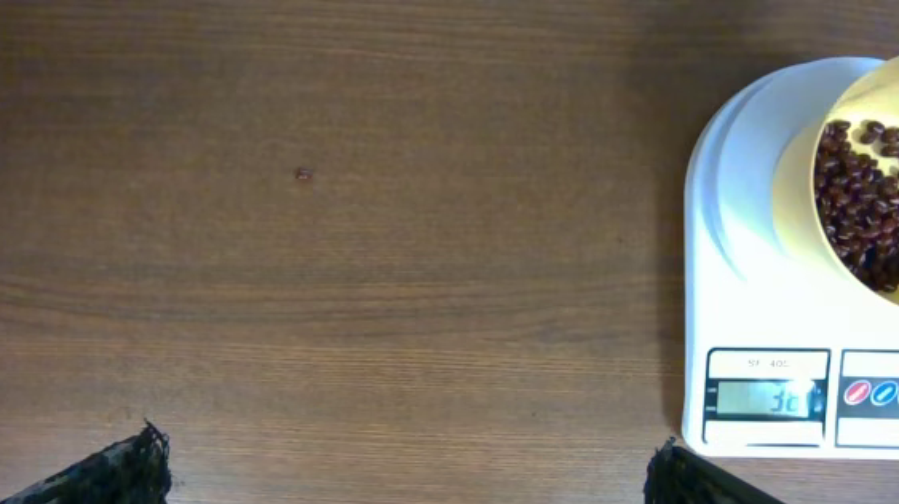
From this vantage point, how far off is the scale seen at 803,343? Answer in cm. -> 28.4 cm
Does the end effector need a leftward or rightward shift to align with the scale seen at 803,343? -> Right
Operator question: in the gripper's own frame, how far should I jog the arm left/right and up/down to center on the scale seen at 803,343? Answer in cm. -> 21.5 cm to the right, 8.1 cm down
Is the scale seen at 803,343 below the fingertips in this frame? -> No
